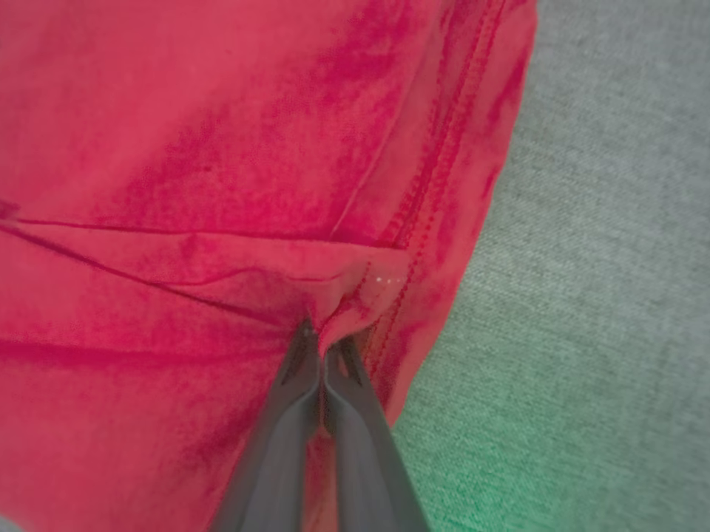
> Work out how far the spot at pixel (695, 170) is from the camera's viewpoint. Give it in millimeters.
103 mm
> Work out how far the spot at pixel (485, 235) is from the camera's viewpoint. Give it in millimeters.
99 mm
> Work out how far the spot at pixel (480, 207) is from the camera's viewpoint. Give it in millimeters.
94 mm
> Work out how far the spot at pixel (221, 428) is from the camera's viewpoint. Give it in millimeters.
90 mm
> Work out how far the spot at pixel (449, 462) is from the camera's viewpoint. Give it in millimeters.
94 mm
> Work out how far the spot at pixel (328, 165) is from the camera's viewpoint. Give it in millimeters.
95 mm
